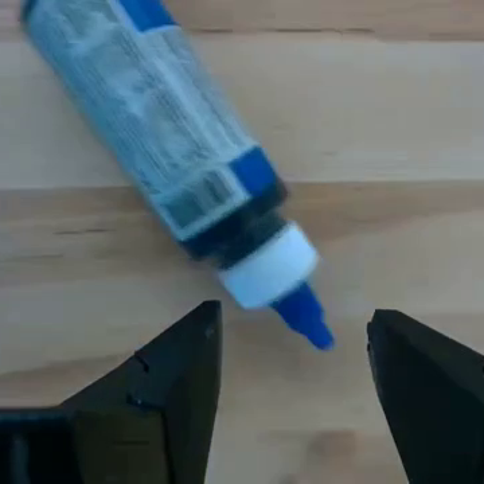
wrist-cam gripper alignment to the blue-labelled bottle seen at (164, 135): 34 millimetres to the left, 44 millimetres up.
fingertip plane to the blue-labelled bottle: 15 millimetres.
